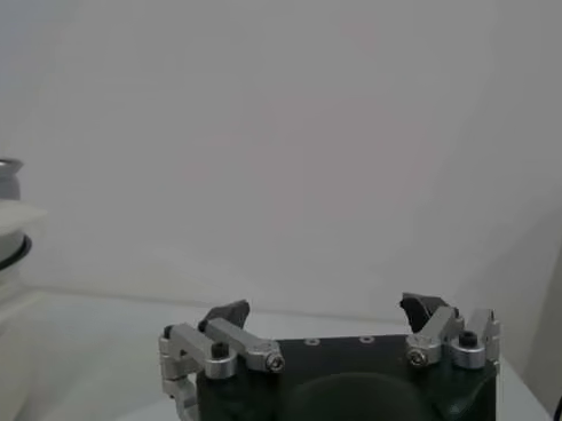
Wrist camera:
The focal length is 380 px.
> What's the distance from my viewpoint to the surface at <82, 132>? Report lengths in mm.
Maybe 552mm.
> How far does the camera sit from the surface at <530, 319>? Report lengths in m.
The surface at <530, 319> sits about 0.534m away.
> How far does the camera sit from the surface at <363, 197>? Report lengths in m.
I'd say 0.524m.
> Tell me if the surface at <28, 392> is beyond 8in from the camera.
yes
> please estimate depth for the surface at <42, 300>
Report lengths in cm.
Its depth is about 58.2cm.
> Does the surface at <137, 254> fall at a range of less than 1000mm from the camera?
yes
